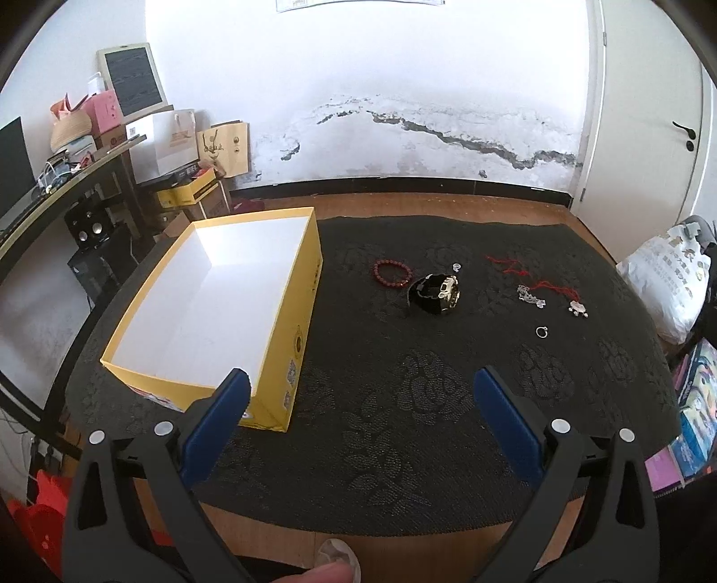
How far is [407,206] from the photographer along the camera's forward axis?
5.057 ft

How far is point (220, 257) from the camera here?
48.1 centimetres

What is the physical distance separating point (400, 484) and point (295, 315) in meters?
0.22

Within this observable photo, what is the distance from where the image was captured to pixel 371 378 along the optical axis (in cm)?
32.0

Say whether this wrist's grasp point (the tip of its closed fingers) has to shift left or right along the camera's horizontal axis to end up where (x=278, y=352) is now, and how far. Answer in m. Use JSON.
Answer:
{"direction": "left", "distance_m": 0.078}

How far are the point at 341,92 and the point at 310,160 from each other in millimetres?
475

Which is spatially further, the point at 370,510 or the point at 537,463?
the point at 370,510

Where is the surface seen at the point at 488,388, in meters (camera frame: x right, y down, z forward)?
(0.050, 0.038, 0.094)

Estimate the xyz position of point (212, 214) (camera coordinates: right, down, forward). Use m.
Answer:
(-0.834, -0.431, 1.356)

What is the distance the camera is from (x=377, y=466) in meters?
0.24

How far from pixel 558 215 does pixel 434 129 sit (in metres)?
1.02

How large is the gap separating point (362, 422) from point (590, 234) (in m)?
1.92

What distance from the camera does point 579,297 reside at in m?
0.38

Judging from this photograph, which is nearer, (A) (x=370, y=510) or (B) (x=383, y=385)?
(A) (x=370, y=510)

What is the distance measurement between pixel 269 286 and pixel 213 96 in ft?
5.25

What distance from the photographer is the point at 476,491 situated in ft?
0.68

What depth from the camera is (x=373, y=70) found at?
115.0 cm

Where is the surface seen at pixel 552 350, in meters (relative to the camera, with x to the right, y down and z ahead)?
(0.278, 0.085, 0.320)

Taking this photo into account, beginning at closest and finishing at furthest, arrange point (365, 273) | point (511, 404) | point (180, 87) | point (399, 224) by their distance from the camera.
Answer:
point (511, 404)
point (365, 273)
point (399, 224)
point (180, 87)

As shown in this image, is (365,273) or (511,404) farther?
(365,273)

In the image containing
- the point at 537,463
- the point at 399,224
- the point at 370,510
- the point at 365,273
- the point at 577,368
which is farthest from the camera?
the point at 399,224

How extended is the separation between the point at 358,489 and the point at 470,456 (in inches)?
4.84

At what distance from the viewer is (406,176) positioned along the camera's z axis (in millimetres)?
1600

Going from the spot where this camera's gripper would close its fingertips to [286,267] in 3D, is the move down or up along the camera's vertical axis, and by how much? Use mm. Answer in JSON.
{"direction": "up", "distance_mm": 77}

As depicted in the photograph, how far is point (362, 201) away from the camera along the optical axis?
1.60m

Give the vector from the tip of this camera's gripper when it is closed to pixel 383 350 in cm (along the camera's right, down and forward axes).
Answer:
(3.2, 4.1, 21.8)

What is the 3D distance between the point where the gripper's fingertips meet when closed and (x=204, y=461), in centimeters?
8.5
